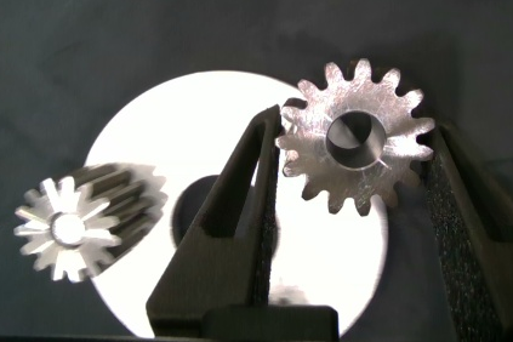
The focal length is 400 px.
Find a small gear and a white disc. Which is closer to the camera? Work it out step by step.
Small gear: at (346, 170), depth ≈ 10.3 cm
White disc: at (174, 132), depth ≈ 17.0 cm
Comparison: 10.3 < 17.0
Closer: small gear
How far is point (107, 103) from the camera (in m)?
0.177
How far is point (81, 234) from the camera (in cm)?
14.6
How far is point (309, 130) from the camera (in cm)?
10.2
